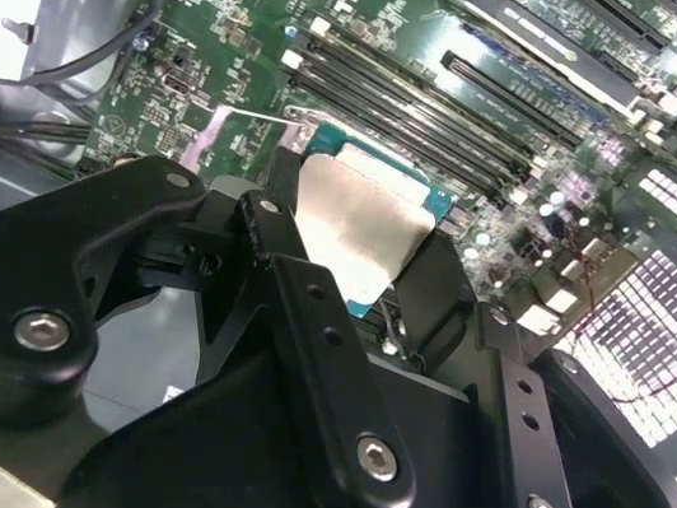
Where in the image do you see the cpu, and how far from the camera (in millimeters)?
(358,223), 146 millimeters

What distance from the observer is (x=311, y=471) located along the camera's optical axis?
0.205 ft

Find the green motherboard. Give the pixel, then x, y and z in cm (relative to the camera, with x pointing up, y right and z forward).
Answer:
[238,13], at (12.5, -5.2, 25.5)

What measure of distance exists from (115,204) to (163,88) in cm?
21.3

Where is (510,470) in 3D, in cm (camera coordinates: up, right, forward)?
(-3.1, 2.5, 7.4)

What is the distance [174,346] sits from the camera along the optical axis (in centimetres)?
27.1

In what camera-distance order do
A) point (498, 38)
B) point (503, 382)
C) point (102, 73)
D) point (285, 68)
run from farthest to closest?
point (102, 73), point (285, 68), point (498, 38), point (503, 382)

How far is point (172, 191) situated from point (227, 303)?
2.6 centimetres

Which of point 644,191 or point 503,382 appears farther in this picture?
point 644,191

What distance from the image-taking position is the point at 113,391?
0.23 metres

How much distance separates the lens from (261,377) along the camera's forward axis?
0.07m

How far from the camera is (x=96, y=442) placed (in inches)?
2.41

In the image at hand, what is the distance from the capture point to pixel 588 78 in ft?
0.67

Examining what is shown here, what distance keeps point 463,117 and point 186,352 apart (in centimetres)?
20.2

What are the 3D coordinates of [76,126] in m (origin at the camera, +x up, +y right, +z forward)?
(0.077, -0.159, 0.298)

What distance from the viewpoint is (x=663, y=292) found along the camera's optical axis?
0.27 metres

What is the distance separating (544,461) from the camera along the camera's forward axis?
3.11 inches

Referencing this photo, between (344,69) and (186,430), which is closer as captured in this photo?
(186,430)

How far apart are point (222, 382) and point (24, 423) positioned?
2.4 cm
